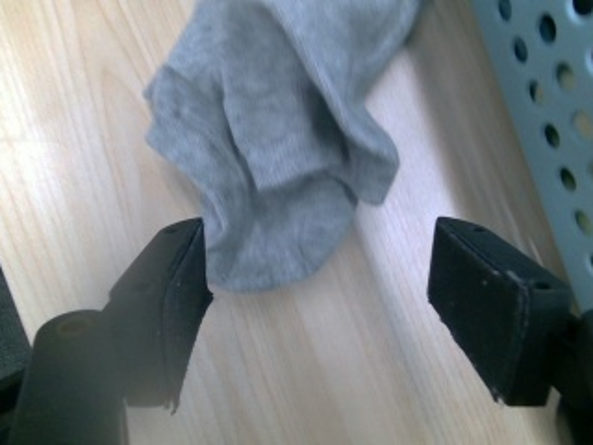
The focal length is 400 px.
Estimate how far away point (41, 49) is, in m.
0.164
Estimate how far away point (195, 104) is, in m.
0.133
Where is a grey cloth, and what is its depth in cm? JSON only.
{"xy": [265, 128], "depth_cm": 12.6}
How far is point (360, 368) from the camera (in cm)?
15.9
